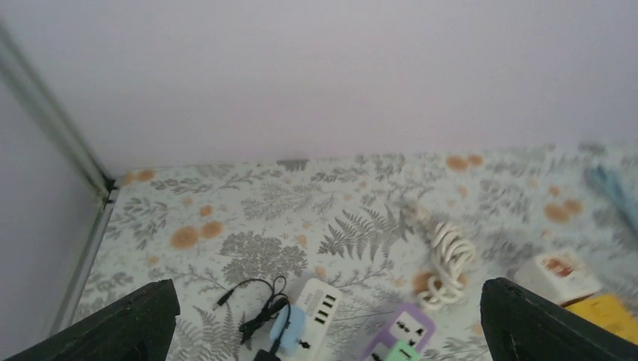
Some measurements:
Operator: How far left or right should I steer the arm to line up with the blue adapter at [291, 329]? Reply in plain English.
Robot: About 3.5 centimeters to the left.
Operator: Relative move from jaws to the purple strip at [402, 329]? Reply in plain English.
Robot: 9.4 centimeters to the right, 25.6 centimeters down and 20.6 centimeters forward in the gripper frame.
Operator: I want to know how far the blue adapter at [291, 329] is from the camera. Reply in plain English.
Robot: About 34.4 centimeters.
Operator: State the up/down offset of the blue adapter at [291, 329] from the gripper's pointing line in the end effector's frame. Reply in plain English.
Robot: Moving 21.8 centimeters down aligns it.
